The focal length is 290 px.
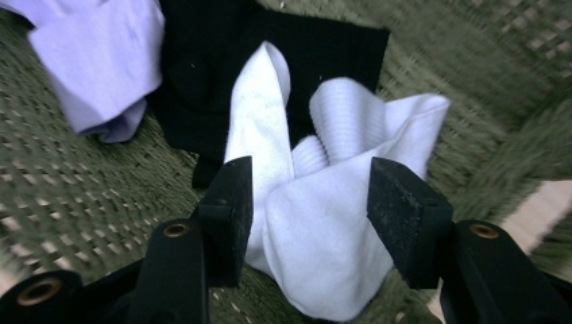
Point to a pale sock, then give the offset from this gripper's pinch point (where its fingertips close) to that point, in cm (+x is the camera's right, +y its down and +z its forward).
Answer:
[100, 61], offset (-13.3, -7.4, 8.4)

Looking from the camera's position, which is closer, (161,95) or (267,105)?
(267,105)

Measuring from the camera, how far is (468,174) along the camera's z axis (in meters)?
0.198

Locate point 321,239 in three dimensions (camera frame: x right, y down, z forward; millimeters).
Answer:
(20, 42, 158)

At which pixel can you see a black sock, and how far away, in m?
[201,66], 0.198 m

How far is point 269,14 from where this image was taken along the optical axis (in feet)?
0.668

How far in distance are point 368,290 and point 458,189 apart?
0.313 feet

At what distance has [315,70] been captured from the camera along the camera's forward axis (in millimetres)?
199

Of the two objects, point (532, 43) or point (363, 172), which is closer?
point (363, 172)

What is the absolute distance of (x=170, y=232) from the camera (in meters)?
0.069

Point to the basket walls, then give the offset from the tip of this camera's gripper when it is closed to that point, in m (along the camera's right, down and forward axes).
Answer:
[513, 81], offset (0.146, -0.061, 0.085)

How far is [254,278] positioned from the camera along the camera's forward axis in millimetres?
209

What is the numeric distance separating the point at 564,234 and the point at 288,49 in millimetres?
172

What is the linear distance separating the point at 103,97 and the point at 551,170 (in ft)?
0.826

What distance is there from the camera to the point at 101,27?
0.654 ft

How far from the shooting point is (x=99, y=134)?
219 mm

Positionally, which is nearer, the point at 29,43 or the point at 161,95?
the point at 161,95

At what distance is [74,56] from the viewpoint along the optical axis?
0.197 m

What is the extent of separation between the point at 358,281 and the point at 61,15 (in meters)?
0.271

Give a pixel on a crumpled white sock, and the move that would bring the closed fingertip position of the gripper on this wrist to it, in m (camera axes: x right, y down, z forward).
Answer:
[317,228], offset (0.009, 0.030, 0.046)

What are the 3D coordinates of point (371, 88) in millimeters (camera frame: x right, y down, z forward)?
(57, -49, 195)
